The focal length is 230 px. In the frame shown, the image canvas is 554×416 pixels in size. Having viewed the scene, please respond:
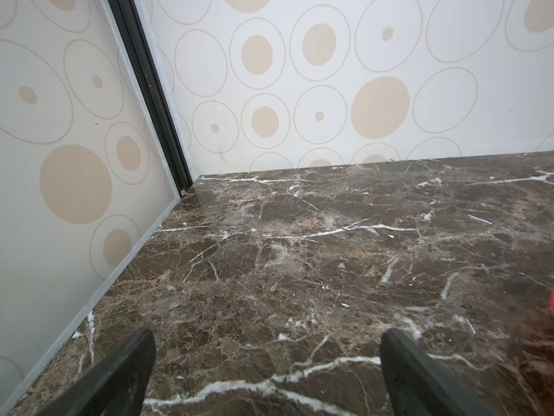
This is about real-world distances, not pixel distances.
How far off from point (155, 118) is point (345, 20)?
384mm

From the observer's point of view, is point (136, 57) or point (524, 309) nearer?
point (524, 309)

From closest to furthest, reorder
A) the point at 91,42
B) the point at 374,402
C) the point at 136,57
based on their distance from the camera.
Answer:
the point at 374,402
the point at 91,42
the point at 136,57

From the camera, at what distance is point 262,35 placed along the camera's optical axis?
0.41 metres

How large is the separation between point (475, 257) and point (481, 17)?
36.0 centimetres

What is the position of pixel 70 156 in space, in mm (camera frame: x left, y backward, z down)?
(283, -305, -66)

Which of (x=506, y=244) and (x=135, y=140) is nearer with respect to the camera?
(x=506, y=244)

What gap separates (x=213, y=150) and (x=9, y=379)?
0.43 m

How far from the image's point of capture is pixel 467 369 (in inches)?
7.28

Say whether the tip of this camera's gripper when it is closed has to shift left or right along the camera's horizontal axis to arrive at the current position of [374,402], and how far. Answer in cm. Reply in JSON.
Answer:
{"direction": "right", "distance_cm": 7.5}

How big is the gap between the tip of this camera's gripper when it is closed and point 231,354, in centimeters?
14.1

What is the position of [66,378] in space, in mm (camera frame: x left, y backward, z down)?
(194, -205, 147)

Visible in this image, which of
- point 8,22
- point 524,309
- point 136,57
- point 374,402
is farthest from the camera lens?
point 136,57

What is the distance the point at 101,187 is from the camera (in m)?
0.35

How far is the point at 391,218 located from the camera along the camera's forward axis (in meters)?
0.34

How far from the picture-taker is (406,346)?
0.08 meters

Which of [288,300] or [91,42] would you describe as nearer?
[288,300]

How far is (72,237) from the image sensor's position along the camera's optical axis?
302mm

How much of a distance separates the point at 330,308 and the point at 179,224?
27.7 cm

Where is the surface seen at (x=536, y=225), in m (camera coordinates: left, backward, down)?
(-0.317, -0.299, 0.020)

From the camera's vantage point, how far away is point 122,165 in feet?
1.27

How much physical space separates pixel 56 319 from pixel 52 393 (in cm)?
11.2

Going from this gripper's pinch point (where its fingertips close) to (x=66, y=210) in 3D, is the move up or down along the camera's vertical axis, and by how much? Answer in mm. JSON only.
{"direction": "up", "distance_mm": 48}

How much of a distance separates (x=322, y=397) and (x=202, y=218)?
0.966 feet

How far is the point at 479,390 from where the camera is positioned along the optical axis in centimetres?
17.3

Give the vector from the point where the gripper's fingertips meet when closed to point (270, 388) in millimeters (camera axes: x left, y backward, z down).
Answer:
(1, -90, 84)

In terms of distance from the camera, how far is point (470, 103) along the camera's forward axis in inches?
17.18
